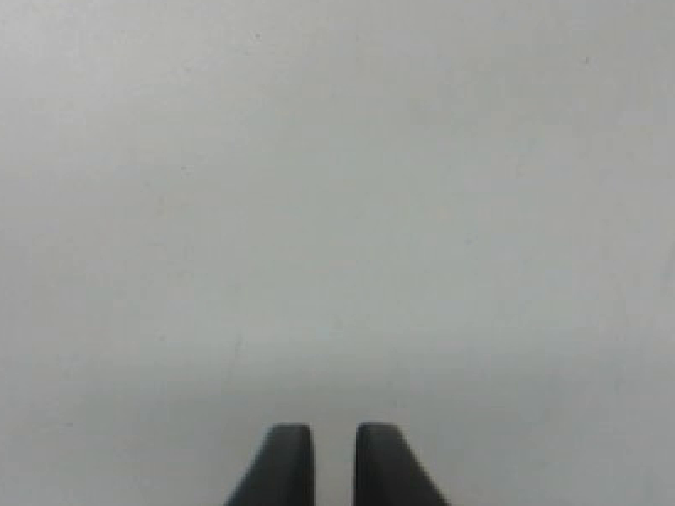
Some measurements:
Report the depth value at pixel 318,54. Reply in plain English. -> The camera is 267 mm from pixel 318,54.
For this image, determine the depth of pixel 294,262. Reply in plain English. -> 270 mm or so.
depth of pixel 120,474
Reply in plain English. -> I'd say 264 mm.
Work out how far pixel 140,36 is from pixel 318,54. Reply in plain English. -> roughly 55 mm
how far is pixel 294,262 from pixel 120,474 in real life
Reply in plain English. -> My estimate is 86 mm.
how far away is pixel 480,326 from the camera in this shot
Reply in plain English. -> Its depth is about 283 mm.
